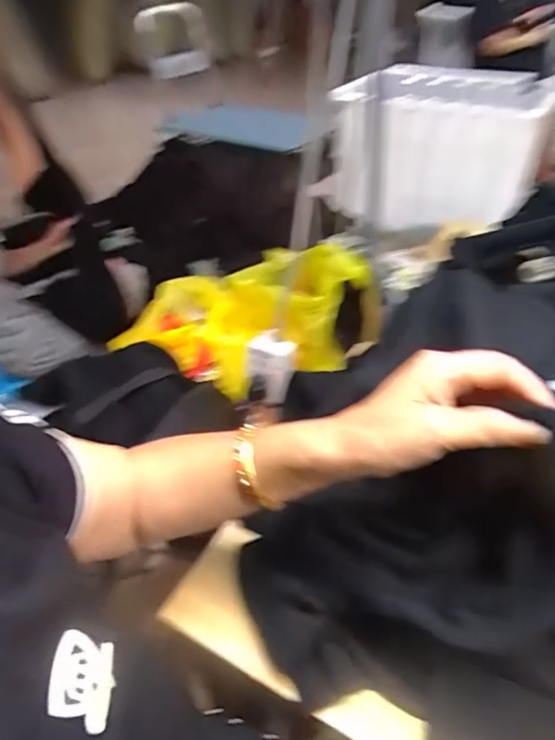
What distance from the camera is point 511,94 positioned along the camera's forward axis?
88.32 inches

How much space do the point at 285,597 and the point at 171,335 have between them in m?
0.581

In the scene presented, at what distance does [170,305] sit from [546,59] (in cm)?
211.6

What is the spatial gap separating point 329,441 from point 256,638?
0.790 ft

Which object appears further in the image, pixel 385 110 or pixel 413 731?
pixel 385 110

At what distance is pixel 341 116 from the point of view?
8.573 feet

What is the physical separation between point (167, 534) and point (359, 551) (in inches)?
6.03

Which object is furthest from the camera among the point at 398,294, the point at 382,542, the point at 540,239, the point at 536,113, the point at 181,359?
the point at 536,113

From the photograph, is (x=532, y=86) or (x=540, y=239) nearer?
(x=540, y=239)

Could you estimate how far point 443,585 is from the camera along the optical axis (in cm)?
38.2

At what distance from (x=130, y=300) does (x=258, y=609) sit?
1.352m

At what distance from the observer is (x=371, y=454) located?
30.5 centimetres

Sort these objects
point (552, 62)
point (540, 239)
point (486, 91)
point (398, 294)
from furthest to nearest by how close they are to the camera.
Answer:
point (486, 91) → point (552, 62) → point (398, 294) → point (540, 239)

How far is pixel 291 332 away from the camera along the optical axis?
81.4cm

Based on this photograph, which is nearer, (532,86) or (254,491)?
(254,491)

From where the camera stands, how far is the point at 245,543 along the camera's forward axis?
52.5cm

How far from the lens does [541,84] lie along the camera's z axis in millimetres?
2237

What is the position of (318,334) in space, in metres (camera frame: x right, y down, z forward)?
(0.063, -0.056, 0.795)

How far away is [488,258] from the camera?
24.24 inches

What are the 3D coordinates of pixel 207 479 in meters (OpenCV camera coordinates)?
(-0.051, 0.080, 0.371)

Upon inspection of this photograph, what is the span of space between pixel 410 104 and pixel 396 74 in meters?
0.436

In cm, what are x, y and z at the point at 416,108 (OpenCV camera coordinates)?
(60.5, -113.4, 220.5)

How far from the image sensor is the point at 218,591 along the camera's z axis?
489 mm
